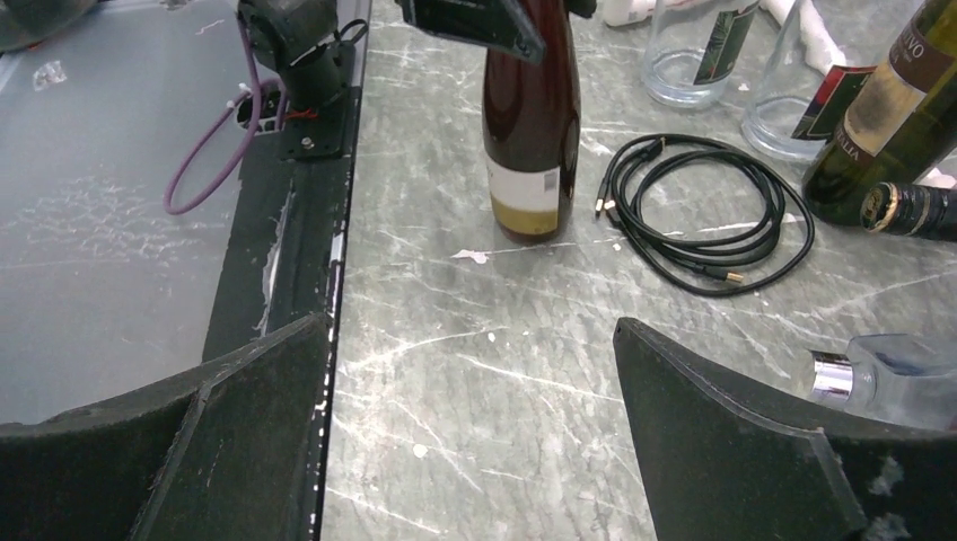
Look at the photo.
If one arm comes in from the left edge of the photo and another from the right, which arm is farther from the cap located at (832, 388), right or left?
left
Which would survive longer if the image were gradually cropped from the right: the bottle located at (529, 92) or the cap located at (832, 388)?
the bottle
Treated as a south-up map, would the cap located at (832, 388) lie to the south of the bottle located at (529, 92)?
no
